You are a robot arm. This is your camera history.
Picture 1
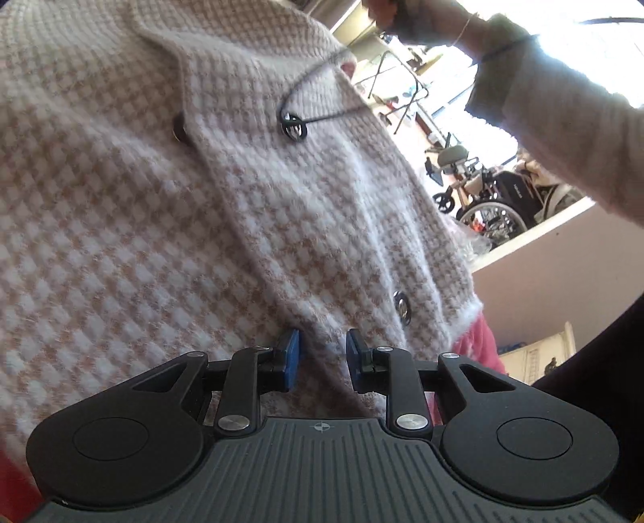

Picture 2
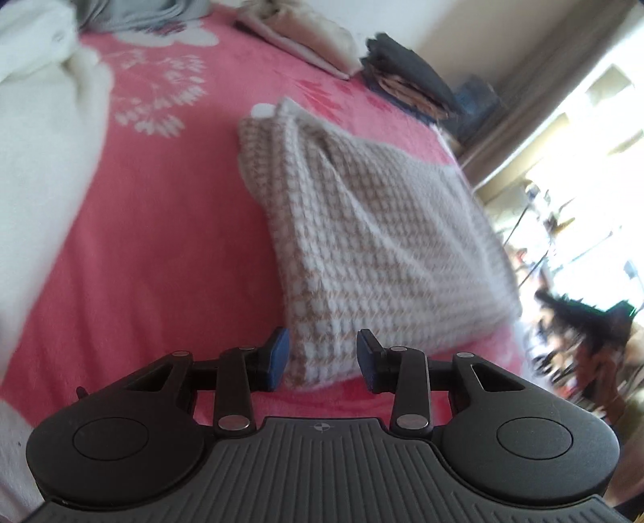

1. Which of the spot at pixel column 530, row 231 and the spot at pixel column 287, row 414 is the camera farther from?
spot at pixel column 530, row 231
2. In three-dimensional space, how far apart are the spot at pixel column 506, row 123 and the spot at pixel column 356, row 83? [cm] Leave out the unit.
126.2
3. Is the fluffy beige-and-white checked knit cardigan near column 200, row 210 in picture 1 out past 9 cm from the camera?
yes
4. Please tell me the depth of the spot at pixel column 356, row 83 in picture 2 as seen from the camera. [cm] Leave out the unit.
61.9
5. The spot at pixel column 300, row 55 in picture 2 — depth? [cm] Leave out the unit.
51.3
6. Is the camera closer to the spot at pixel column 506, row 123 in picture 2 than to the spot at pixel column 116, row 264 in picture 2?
no
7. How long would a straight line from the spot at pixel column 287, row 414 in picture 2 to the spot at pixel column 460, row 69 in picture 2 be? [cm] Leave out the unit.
189.8
